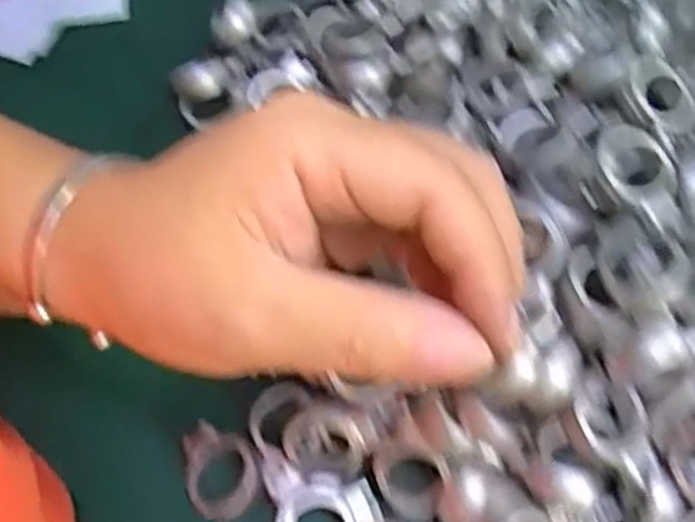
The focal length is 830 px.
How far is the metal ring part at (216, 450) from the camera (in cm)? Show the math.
Edge pixels: (207, 422), (207, 520)
True size ≈ 3.4 cm
Size in pixels = 520 - 422 = 98 px
Distance = focal length × true size / size in pixels = 830 × 3.4 / 98 = 28.8 cm
